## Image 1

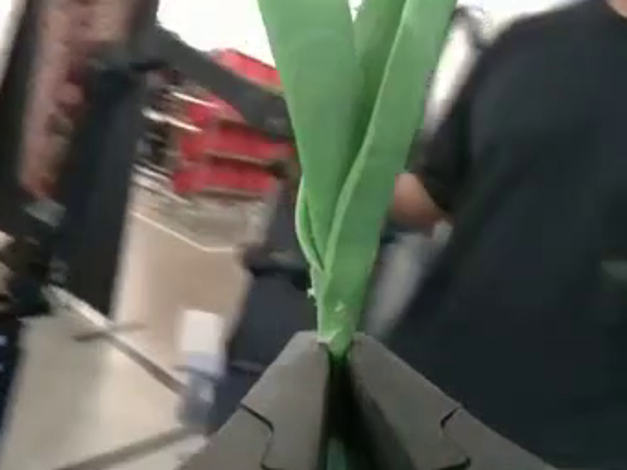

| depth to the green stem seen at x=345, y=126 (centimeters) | 10 |
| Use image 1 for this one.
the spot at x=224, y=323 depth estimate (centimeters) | 139 |
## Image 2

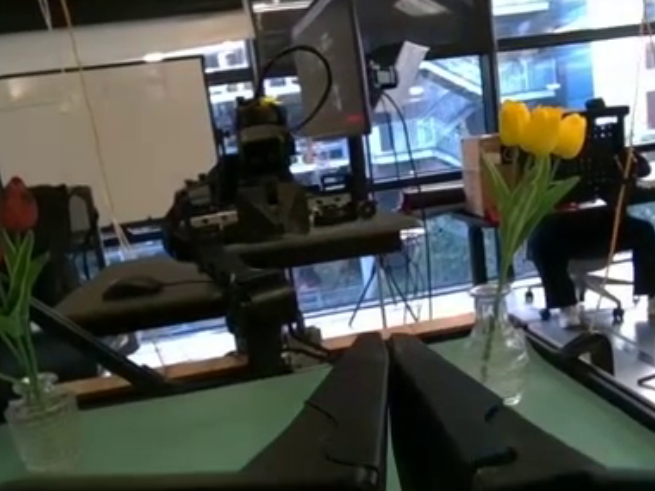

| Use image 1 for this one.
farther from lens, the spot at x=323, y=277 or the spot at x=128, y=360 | spot at x=128, y=360 |
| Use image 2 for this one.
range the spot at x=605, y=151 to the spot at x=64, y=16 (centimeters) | 299 |
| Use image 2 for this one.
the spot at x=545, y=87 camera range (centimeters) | 386 |
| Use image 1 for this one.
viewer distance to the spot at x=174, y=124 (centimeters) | 506 |
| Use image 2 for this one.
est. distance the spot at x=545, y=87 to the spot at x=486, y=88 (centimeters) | 44 |
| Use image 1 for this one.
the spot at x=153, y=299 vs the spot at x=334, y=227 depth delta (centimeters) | 327 |
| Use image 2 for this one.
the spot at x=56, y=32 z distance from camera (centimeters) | 331 |
